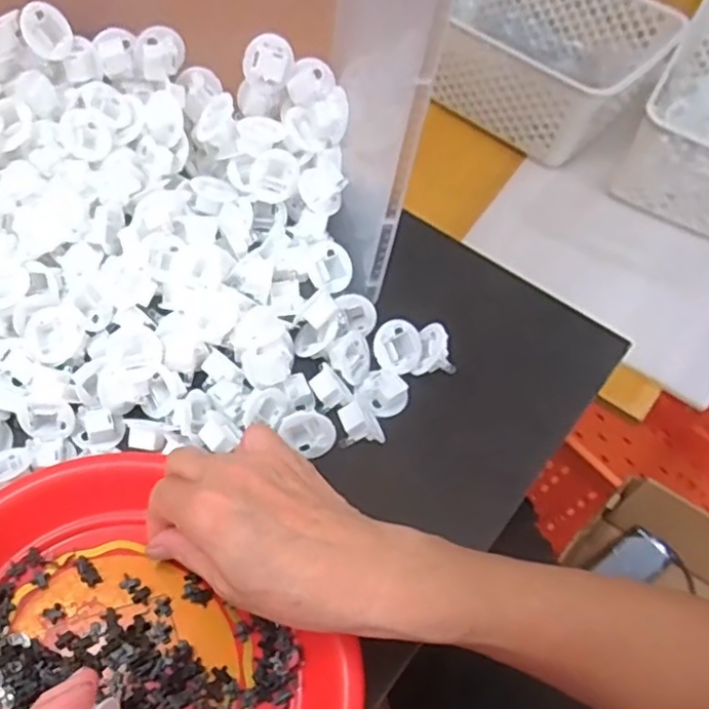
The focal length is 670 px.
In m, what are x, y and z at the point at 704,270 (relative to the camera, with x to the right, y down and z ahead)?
(0.403, -0.085, 0.945)

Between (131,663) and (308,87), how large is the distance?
37.9cm

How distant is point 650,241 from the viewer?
0.944 m

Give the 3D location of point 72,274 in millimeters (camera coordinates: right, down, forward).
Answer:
(-178, -49, 409)

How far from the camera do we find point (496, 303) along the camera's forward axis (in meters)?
0.492

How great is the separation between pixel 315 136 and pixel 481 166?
0.545m

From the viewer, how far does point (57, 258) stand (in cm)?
40.7

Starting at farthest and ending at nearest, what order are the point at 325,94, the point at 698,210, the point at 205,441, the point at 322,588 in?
the point at 698,210 → the point at 325,94 → the point at 205,441 → the point at 322,588

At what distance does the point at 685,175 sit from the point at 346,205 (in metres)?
0.595

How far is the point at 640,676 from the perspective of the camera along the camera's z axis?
0.295 metres

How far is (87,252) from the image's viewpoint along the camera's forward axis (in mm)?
412

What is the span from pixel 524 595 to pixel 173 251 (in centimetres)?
28.2

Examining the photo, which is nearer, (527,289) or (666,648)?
(666,648)

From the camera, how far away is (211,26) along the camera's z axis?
0.493 m

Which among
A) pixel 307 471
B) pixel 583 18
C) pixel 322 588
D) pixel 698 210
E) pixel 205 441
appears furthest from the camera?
pixel 583 18

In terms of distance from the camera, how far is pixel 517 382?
0.471 meters

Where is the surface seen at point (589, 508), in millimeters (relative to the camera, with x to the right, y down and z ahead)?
(341, 242, 1077)

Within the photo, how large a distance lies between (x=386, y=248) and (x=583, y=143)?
0.596m

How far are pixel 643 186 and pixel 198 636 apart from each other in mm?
825

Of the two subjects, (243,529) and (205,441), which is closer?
(243,529)

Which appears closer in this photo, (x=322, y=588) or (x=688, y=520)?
(x=322, y=588)

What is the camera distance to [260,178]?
1.536 ft

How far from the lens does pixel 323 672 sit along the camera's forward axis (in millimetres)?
320
